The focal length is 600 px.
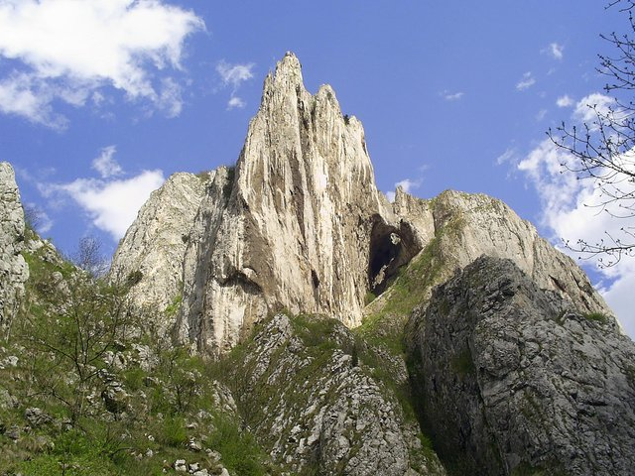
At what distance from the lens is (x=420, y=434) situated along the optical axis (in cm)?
3010

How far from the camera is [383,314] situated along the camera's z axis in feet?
172

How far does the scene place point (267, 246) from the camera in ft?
152

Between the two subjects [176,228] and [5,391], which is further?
[176,228]

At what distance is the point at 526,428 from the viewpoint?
80.9ft

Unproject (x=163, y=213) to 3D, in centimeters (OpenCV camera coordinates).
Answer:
(-1763, -278, 6840)

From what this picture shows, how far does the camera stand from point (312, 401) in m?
32.1

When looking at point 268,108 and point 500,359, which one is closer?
point 500,359

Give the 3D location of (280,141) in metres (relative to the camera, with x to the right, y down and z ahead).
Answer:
(-3.34, -8.69, 53.64)

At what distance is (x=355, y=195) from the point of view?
61895mm

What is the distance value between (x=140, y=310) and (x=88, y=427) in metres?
12.0

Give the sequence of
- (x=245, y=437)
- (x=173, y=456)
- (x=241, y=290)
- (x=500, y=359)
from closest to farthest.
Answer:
(x=173, y=456)
(x=245, y=437)
(x=500, y=359)
(x=241, y=290)

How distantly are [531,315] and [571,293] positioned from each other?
38.9 metres

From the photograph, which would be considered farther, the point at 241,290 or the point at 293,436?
the point at 241,290

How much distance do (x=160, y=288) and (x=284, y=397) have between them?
29.0m

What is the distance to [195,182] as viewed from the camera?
77753mm

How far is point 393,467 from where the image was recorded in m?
26.7

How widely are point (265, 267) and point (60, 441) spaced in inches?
1215

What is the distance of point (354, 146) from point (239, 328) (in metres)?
30.9

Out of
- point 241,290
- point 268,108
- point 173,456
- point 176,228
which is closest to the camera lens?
point 173,456

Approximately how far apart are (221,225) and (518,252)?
116ft

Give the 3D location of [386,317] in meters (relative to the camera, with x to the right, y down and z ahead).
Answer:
(5.95, 6.88, 51.34)

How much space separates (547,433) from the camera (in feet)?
78.9
